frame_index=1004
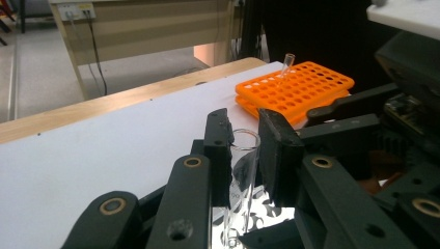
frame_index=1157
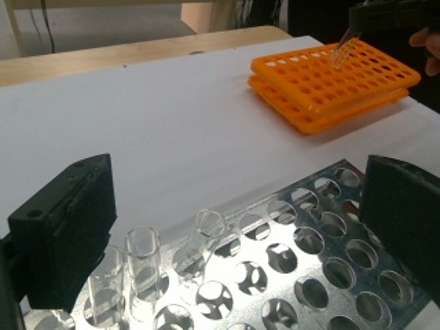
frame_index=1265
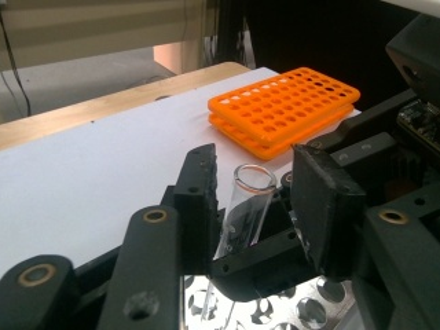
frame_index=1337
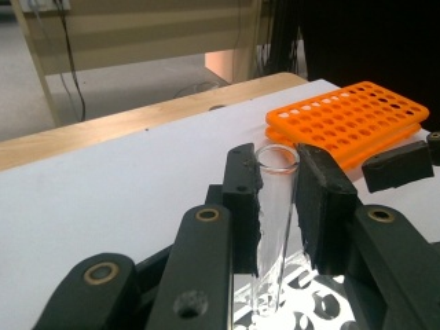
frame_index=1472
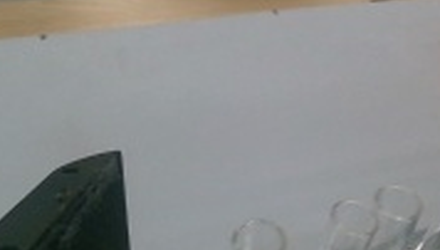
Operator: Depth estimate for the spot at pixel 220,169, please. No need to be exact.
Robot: 33 cm
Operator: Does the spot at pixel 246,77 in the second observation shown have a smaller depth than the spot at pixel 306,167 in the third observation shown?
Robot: No
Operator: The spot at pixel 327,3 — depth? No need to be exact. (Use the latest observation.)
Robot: 56 cm
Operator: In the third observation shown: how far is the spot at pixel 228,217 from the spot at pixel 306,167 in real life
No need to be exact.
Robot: 4 cm
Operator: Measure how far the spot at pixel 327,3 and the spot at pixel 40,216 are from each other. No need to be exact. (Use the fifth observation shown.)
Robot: 53 cm
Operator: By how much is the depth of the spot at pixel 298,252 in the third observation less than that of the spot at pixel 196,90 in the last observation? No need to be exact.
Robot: 29 cm
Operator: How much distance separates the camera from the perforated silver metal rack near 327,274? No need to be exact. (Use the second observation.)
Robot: 17 cm
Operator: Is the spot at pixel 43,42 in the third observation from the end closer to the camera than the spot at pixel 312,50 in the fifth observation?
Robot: No
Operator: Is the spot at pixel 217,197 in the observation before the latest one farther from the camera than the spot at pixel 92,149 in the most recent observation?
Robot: No
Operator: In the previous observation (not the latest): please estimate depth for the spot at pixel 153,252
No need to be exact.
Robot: 29 cm
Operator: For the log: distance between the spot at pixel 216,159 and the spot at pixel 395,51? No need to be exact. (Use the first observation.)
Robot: 10 cm
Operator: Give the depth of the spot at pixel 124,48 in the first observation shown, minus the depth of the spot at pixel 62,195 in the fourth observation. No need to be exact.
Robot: 112 cm
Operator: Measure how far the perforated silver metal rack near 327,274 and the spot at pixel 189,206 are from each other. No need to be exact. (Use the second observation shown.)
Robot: 14 cm
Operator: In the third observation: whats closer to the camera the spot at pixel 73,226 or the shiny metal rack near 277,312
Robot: The shiny metal rack near 277,312
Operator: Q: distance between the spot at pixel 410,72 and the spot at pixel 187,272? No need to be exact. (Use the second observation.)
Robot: 47 cm
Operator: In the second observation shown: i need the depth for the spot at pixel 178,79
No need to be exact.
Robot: 42 cm
